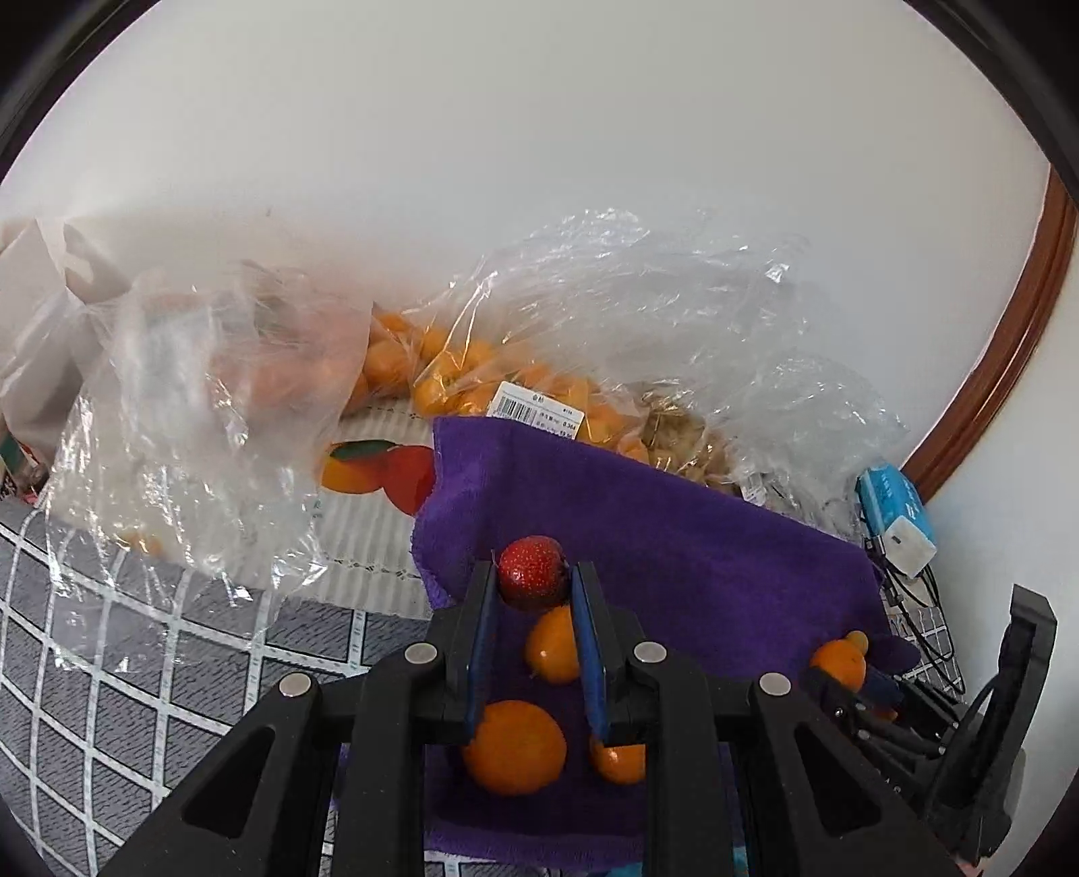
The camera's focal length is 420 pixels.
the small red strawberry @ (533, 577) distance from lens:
11.2 cm
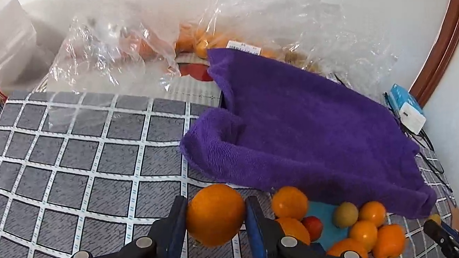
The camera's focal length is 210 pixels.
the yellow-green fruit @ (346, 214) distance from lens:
16.9 cm
